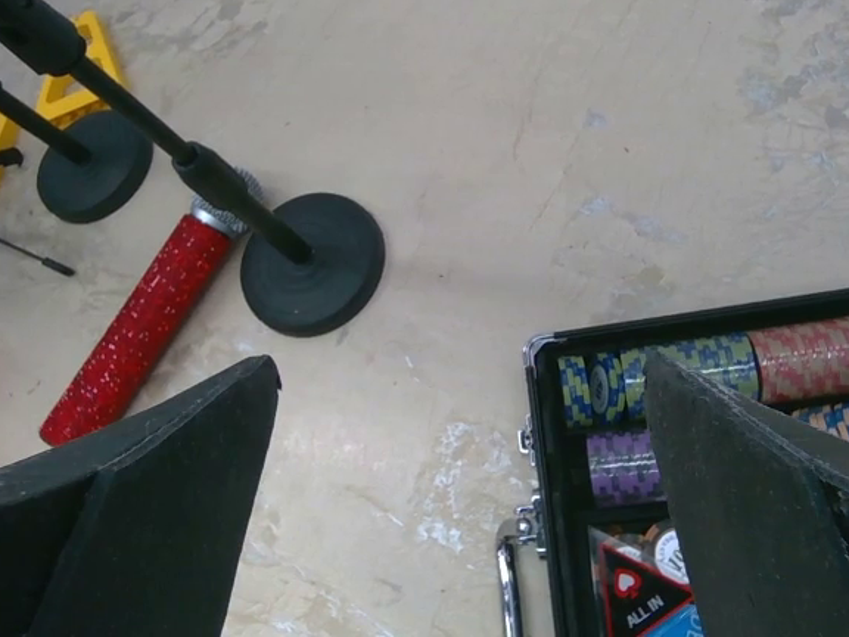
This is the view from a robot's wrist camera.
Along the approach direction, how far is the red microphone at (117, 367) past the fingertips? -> 18.5 cm along the approach axis.
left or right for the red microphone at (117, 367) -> It's left for the red microphone at (117, 367).
